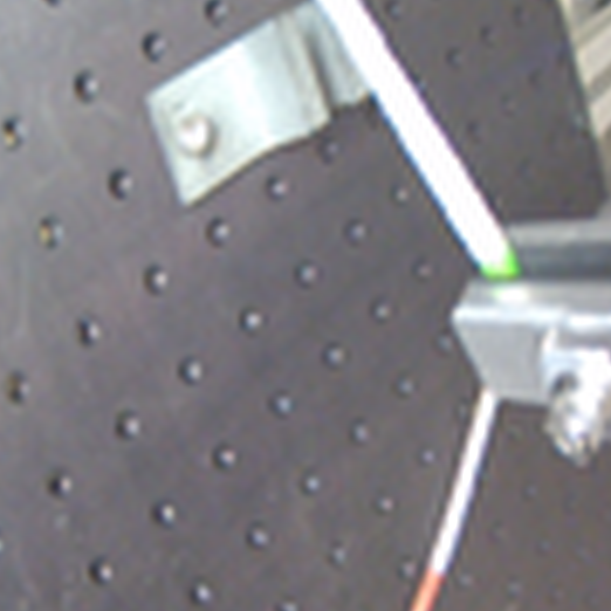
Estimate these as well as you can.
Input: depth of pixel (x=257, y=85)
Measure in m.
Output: The camera is separated from pixel (x=257, y=85) by 0.235 metres.
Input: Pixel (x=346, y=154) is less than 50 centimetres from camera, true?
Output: Yes.
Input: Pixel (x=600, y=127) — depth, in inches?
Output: Along the camera's viewing axis, pixel (x=600, y=127) is 14.9 inches out.
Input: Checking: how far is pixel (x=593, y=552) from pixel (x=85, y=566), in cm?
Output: A string stretched from pixel (x=593, y=552) to pixel (x=85, y=566) would measure 26.8 centimetres.
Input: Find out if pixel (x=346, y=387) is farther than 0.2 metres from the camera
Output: Yes.
